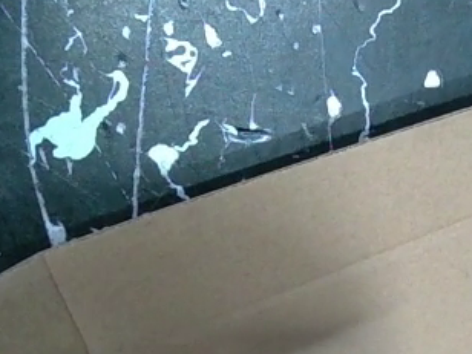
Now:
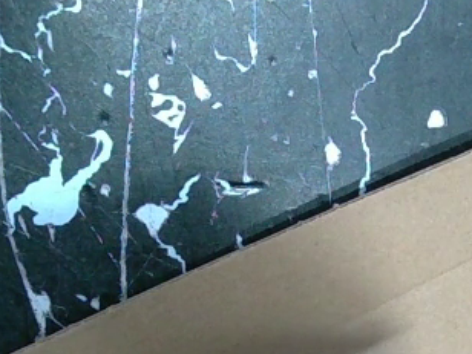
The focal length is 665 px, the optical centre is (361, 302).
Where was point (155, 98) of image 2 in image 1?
[169, 43]
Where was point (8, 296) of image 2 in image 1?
[27, 225]
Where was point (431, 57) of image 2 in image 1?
[428, 19]
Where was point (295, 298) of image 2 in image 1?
[295, 244]
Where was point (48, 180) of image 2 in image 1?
[68, 115]
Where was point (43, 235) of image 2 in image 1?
[62, 167]
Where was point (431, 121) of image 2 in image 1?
[428, 81]
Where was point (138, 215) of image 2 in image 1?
[151, 154]
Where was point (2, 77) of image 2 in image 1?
[29, 14]
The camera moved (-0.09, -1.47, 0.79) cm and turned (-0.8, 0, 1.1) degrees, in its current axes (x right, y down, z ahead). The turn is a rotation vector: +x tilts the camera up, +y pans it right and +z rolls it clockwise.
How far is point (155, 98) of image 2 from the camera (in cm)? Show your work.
Same point in image 1: (169, 43)
Lens distortion: small
Without the rotation = (169, 43) rotated by (0.8, 0, -1.1) degrees = (163, 36)
Disparity in y = 36 - 98 = -62 px
Pixels from centre = 36 - 302 = -266 px
Depth = (focal length * move down - pixels from centre * move ahead) / disparity = (665 * (-1.47) - (-266) * 0.79) / (-62) = (-977.55 - (-210.14)) / (-62) = -767.41 / (-62) = 12.4 cm
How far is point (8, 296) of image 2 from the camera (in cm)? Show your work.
Same point in image 1: (27, 225)
Lens distortion: small
Without the rotation = (27, 225) rotated by (0.8, 0, -1.1) degrees = (25, 222)
Disparity in y = 222 - 296 = -74 px
Pixels from centre = 222 - 302 = -80 px
Depth = (focal length * move down - pixels from centre * move ahead) / disparity = (665 * (-1.47) - (-80) * 0.79) / (-74) = (-977.55 - (-63.2)) / (-74) = -914.35 / (-74) = 12.4 cm
